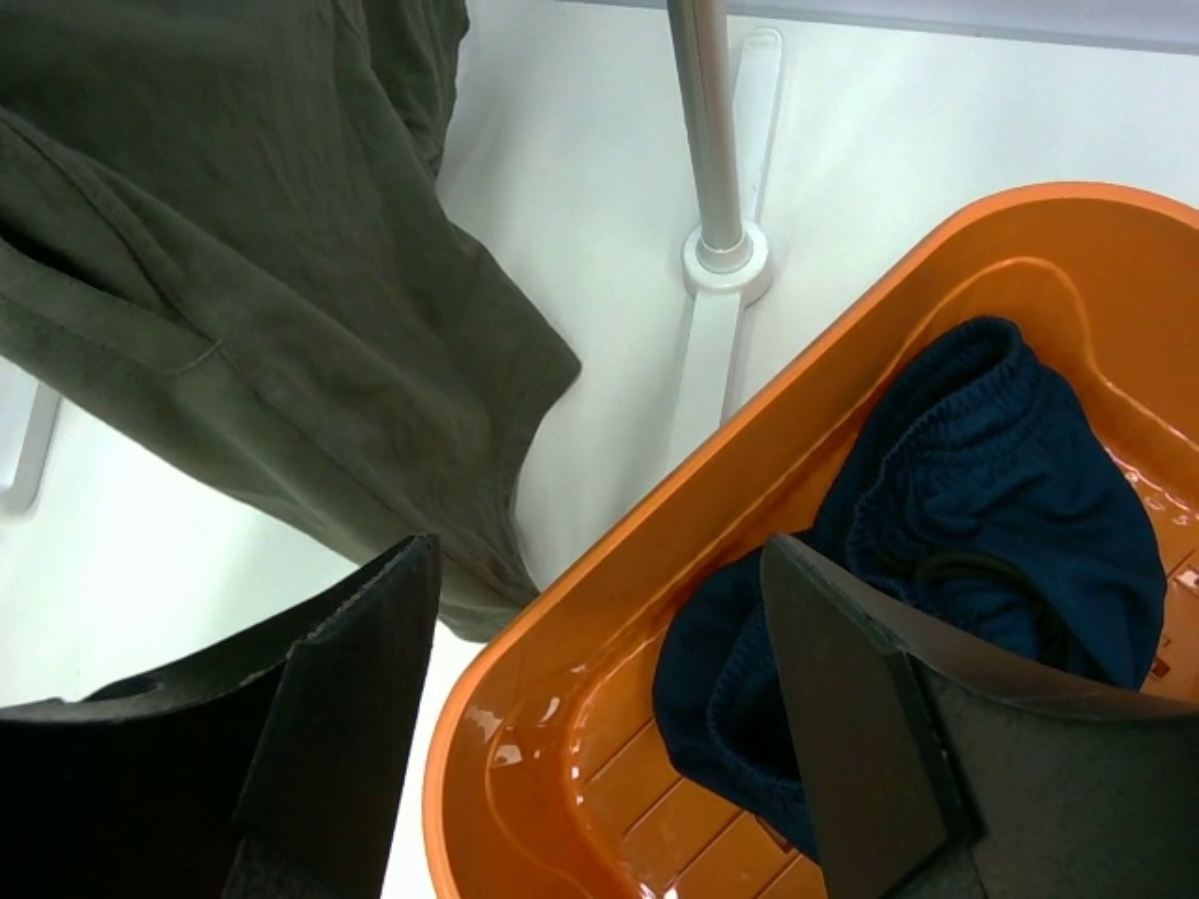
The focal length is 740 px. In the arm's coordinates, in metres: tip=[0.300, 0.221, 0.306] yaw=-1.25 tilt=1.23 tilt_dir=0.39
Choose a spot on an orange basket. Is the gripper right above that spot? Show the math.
Orange basket: at (555, 796)
Going straight down, the gripper lands at: (694, 656)
Offset right in the picture: about -0.074 m
Offset up in the picture: about -0.067 m
Picture right, in the arm's axes = (cos(yaw), sin(yaw)) = (cos(-1.25), sin(-1.25)) = (0.315, -0.949)
Picture up, in the arm's axes = (-sin(yaw), cos(yaw)) = (0.949, 0.315)
Move = offset right * picture right + offset up * picture up = -0.074 * (0.315, -0.949) + (-0.067) * (0.949, 0.315) = (-0.087, 0.049) m
Target = tip + move = (0.300, 0.221) + (-0.087, 0.049) = (0.213, 0.270) m
Length of the move = sqrt((-0.087)^2 + 0.049^2) = 0.100 m
Lined up (within 0.02 m)? 0.100 >= 0.02, so no
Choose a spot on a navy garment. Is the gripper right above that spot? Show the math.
Navy garment: at (976, 504)
Going straight down, the gripper lands at: (694, 656)
Offset right in the picture: about 0.135 m
Offset up in the picture: about 0.061 m
Picture right, in the arm's axes = (cos(yaw), sin(yaw)) = (cos(-1.25), sin(-1.25)) = (0.315, -0.949)
Picture up, in the arm's axes = (-sin(yaw), cos(yaw)) = (0.949, 0.315)
Move = offset right * picture right + offset up * picture up = 0.135 * (0.315, -0.949) + 0.061 * (0.949, 0.315) = (0.100, -0.109) m
Target = tip + move = (0.300, 0.221) + (0.100, -0.109) = (0.400, 0.112) m
Length of the move = sqrt(0.100^2 + (-0.109)^2) = 0.148 m
Lined up (within 0.02 m)? 0.148 >= 0.02, so no
